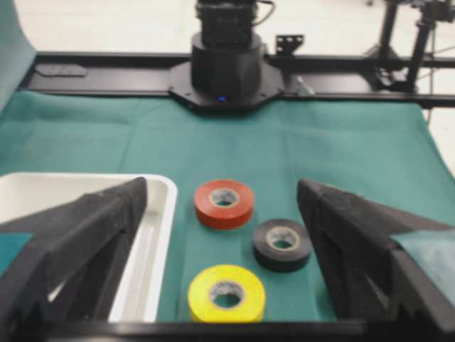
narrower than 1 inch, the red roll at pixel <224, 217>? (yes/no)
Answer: No
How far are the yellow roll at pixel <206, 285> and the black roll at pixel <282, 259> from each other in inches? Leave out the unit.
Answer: 3.4
